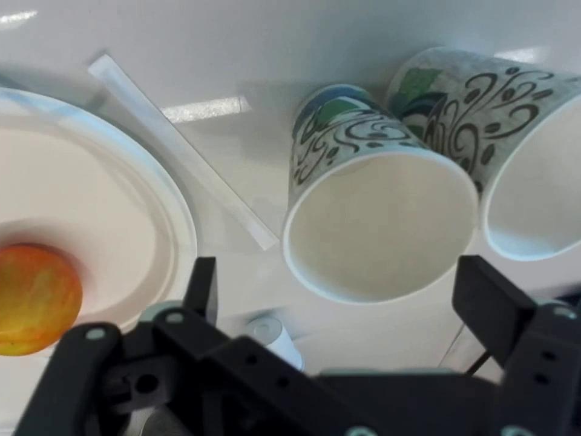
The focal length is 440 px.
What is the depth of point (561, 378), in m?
0.085
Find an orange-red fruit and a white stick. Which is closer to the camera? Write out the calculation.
Orange-red fruit: pixel (19, 294), depth ~ 28.1 cm
White stick: pixel (105, 70), depth ~ 25.3 cm
Comparison: 25.3 < 28.1
Closer to the camera: white stick
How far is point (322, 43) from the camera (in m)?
0.257
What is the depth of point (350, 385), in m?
0.092
